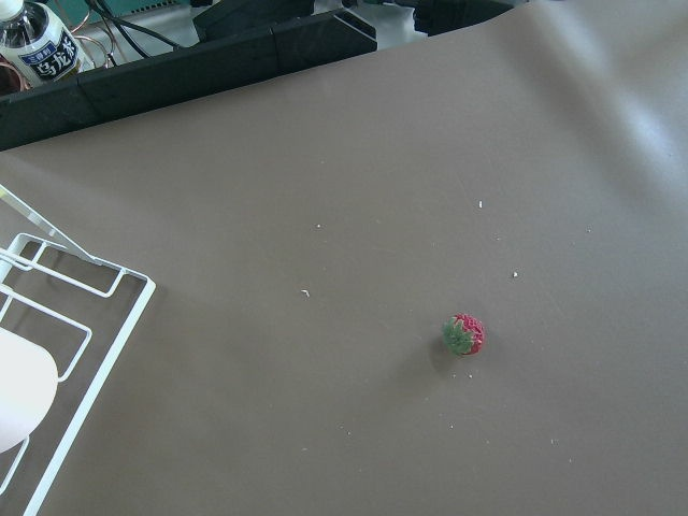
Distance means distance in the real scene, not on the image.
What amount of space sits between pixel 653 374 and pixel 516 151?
0.225 meters

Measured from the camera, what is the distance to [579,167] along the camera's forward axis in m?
0.465

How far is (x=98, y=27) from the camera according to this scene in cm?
57.0

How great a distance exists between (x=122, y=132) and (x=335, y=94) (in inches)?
8.43

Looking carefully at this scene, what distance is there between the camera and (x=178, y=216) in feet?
1.484

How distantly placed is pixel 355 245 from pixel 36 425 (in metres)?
0.264

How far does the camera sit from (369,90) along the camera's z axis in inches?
19.84

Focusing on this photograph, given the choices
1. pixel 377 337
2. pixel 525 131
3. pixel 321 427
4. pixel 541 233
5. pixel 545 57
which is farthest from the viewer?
pixel 545 57

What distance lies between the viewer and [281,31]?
1.561ft

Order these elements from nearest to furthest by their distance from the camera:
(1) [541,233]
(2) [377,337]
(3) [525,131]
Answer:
(2) [377,337]
(1) [541,233]
(3) [525,131]

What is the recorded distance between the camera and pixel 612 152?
471 millimetres

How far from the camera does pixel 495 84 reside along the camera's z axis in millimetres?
505

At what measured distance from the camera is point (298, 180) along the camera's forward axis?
0.465 m

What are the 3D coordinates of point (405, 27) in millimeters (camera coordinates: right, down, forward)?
(81, -310, 663)

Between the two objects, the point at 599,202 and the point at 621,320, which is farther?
the point at 599,202

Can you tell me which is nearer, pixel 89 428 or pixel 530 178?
pixel 89 428

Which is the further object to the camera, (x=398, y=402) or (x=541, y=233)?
(x=541, y=233)

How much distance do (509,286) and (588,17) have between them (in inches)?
13.08

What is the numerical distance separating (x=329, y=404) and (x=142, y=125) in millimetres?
327

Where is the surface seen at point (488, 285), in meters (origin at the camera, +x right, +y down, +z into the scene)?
(0.121, 0.021, 0.422)

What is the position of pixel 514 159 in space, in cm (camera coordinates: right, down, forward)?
(15.9, -9.5, 47.0)

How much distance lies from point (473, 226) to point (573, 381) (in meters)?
0.150

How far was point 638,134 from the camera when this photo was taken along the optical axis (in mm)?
478
